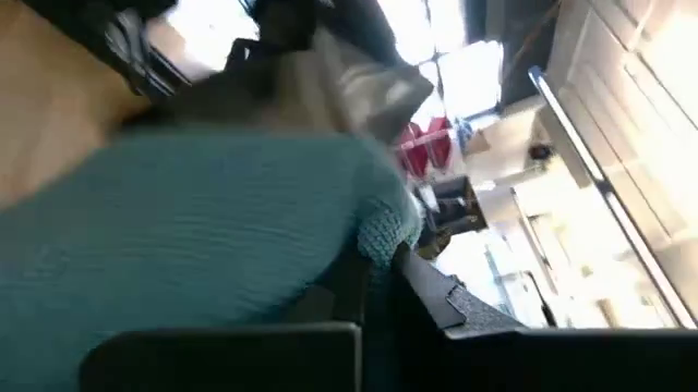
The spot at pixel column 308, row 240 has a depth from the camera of 105 mm.
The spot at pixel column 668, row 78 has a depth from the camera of 3288 mm.
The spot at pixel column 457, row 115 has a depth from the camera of 4585 mm.
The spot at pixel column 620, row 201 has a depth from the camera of 3998 mm.
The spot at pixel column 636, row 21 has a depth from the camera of 3377 mm.
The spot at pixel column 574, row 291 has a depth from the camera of 4636 mm.
